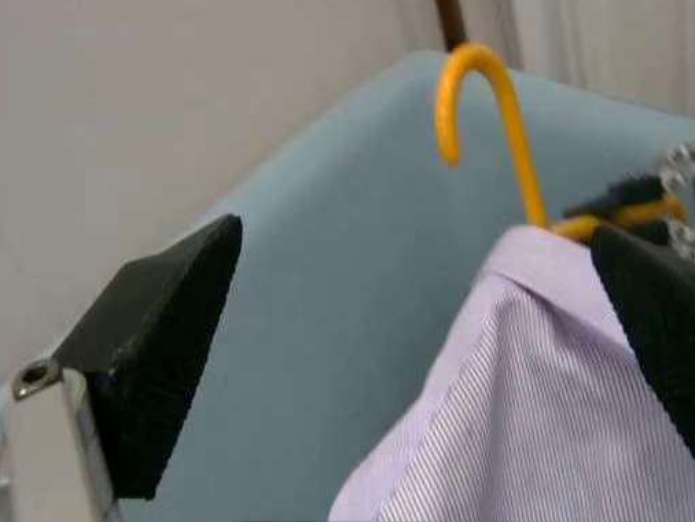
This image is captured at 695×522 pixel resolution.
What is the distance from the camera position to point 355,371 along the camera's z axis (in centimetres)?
67.4

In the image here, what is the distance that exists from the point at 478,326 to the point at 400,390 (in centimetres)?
50.2

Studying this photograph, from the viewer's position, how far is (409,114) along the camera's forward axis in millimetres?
747

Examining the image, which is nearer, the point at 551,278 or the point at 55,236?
the point at 551,278

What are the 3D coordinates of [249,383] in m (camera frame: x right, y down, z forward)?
(-0.122, 0.114, 0.576)

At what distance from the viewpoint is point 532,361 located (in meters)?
0.239

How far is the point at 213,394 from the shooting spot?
54.9cm

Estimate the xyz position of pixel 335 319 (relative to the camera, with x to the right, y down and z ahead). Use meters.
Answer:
(-0.017, 0.062, 0.654)

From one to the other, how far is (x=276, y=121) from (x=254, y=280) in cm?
25.7

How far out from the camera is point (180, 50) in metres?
0.642

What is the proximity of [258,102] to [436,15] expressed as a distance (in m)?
0.406

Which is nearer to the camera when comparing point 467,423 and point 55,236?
point 467,423

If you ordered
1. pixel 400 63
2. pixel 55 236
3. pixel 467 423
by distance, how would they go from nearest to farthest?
pixel 467 423 → pixel 55 236 → pixel 400 63

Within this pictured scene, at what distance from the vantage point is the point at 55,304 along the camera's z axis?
1.875 ft

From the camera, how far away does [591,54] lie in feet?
3.618

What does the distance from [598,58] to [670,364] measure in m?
1.223

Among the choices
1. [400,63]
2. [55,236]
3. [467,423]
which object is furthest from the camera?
[400,63]

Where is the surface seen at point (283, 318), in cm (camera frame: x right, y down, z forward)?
(-8.4, 5.6, 60.4)

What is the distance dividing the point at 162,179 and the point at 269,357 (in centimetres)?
24.3

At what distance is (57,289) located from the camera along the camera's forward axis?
571 millimetres

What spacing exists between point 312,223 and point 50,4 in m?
0.365

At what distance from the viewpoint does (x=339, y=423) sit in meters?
0.656

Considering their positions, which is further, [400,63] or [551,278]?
[400,63]
